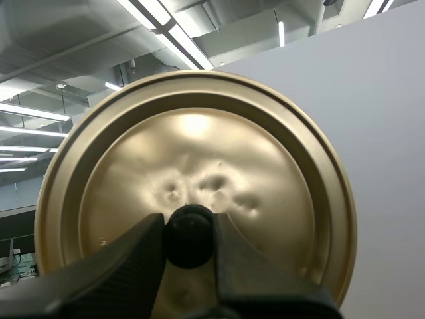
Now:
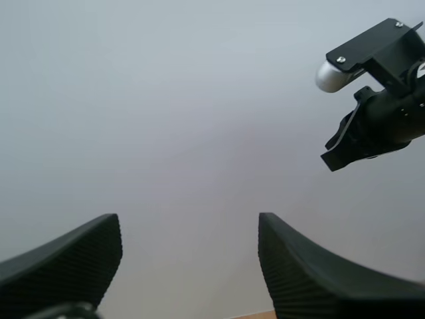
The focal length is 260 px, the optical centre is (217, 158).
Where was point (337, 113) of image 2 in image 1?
out of view
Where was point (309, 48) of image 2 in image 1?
out of view
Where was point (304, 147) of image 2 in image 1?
out of view
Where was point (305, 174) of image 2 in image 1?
out of view
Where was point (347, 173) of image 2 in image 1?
out of view
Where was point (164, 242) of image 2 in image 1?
out of view
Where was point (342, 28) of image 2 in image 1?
out of view
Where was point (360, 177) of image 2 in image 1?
out of view
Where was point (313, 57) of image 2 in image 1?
out of view
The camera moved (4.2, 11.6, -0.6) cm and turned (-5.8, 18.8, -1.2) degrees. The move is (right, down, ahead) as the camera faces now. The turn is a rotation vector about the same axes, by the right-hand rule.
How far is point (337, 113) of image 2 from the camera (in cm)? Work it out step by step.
In image 1: out of view, so can't triangulate
Estimated depth ≈ 55.6 cm
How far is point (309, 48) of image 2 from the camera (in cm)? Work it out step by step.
In image 1: out of view, so can't triangulate
Estimated depth ≈ 53.9 cm
